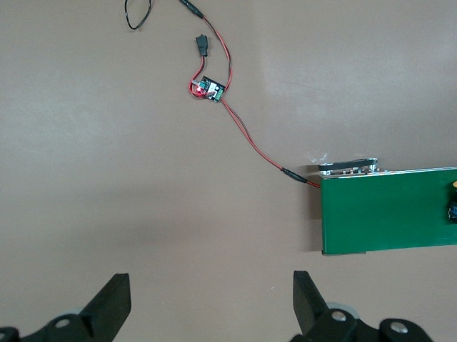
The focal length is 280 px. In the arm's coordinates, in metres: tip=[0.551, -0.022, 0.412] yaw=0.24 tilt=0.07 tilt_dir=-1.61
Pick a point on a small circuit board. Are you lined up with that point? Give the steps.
Small circuit board: pixel (215, 89)
Spot straight below the gripper: (229, 173)
Offset right in the picture ≈ -0.024 m
Offset up in the picture ≈ 0.170 m
Picture right, in the arm's axes = (cos(yaw), sin(yaw)) = (cos(0.24), sin(0.24)) = (0.971, 0.238)
Picture up, in the arm's axes = (-sin(yaw), cos(yaw)) = (-0.238, 0.971)
Move = offset right × picture right + offset up × picture up = -0.024 × (0.971, 0.238) + 0.170 × (-0.238, 0.971) = (-0.064, 0.159) m
Goal = tip + move = (0.551, -0.022) + (-0.064, 0.159) = (0.487, 0.137) m
Length of the move = √((-0.064)² + 0.159²) = 0.171 m
Lined up (within 0.02 m)? 0.171 ≥ 0.02, so no
